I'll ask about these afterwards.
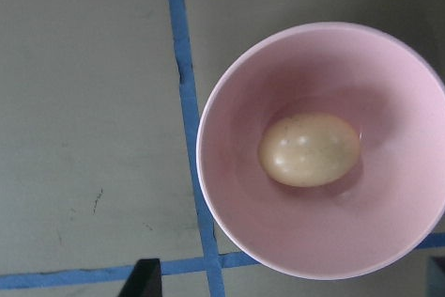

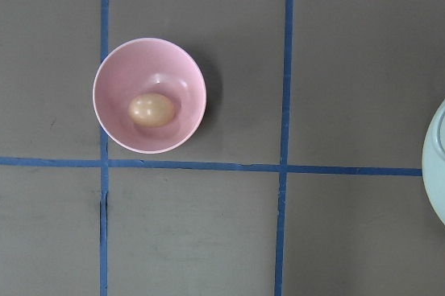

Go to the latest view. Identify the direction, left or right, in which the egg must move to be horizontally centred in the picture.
right
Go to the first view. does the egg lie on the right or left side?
right
